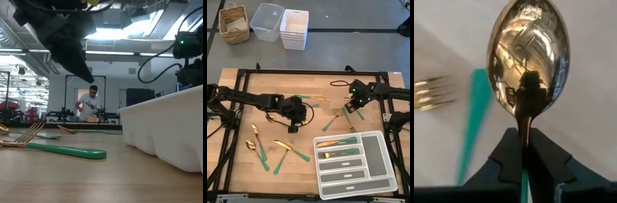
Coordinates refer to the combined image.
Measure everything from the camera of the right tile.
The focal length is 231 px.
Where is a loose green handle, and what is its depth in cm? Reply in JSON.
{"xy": [474, 117], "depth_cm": 17.3}
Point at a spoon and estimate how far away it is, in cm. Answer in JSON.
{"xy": [529, 54], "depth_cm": 9.2}
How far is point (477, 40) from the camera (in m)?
0.166
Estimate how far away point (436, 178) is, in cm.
18.8
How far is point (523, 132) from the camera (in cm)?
9.8
